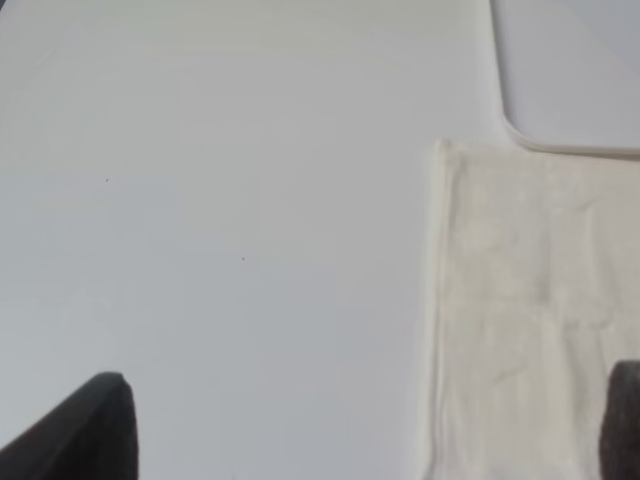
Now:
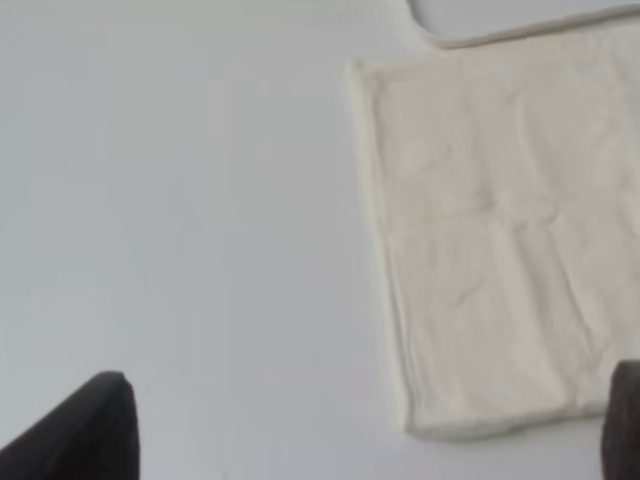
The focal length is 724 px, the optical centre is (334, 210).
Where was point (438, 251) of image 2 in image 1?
[488, 327]
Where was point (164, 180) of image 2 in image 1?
[244, 201]
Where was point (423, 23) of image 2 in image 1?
[512, 120]
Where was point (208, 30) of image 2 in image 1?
[315, 82]
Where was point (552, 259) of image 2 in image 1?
[596, 362]
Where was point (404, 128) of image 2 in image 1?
[477, 209]
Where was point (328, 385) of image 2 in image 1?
[356, 424]
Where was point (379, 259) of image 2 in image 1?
[429, 320]
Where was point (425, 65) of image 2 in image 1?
[508, 159]
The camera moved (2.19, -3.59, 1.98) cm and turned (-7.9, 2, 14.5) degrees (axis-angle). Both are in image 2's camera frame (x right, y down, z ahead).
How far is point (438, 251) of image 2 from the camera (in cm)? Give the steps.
In image 1: (488, 327)
Lens distortion: small
Corrected for the turn = (488, 327) rotated by (7.9, -2, -14.5) degrees = (472, 188)
Parallax in y = 188 − 251 = -63 px
Pixels from centre = 188 − 210 = -22 px
Depth = (focal length × move down − pixels from centre × move ahead) ÷ parallax = (724 × (-3.59) − (-22) × 1.98) ÷ (-63) = (-2599.16 − (-43.56)) ÷ (-63) = -2555.6 ÷ (-63) = 40.6 cm
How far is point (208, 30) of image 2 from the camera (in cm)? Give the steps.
In image 1: (315, 82)
Lens distortion: small
Corrected for the turn = (315, 82) rotated by (7.9, -2, -14.5) degrees = (243, -11)
Parallax in y = -11 − 30 = -41 px
Pixels from centre = -11 − 210 = -221 px
Depth = (focal length × move down − pixels from centre × move ahead) ÷ parallax = (724 × (-3.59) − (-221) × 1.98) ÷ (-41) = (-2599.16 − (-437.58)) ÷ (-41) = -2161.58 ÷ (-41) = 52.7 cm
